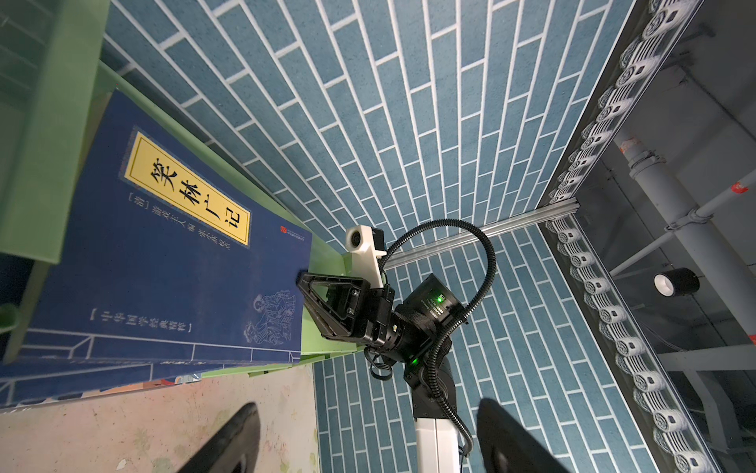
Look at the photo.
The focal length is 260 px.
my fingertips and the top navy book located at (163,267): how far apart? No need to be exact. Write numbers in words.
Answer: fourteen centimetres
